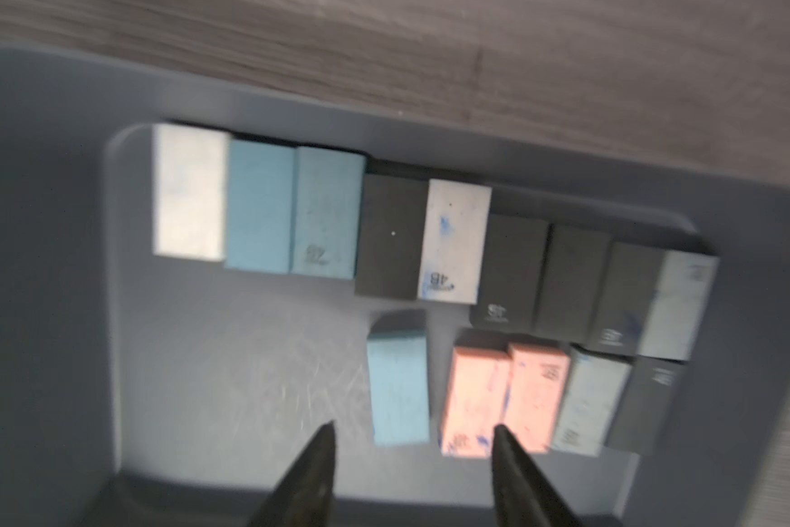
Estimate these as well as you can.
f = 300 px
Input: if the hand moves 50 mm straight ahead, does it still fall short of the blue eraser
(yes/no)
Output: No.
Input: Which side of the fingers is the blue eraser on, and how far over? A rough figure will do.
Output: Close to 10 mm to the left.
